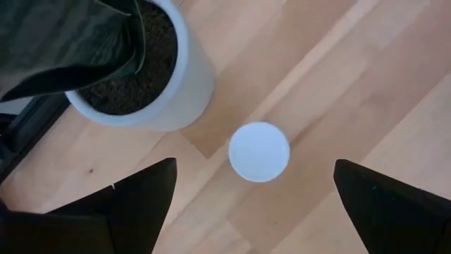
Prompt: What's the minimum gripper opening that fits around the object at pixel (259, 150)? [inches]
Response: About 1.4 inches across.

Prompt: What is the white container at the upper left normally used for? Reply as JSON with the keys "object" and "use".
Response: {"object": "plant pot", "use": "holding soil and a growing plant"}

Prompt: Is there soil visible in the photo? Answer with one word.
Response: Yes

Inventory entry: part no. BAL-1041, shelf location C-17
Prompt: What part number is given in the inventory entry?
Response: BAL-1041

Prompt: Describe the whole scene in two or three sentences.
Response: The camera looks down at a wooden surface with a small round white object lying on it between two dark gripper fingers. At the upper left is a white pot holding dark soil and a plant with broad dark green leaves. Part of a black object shows at the left edge.

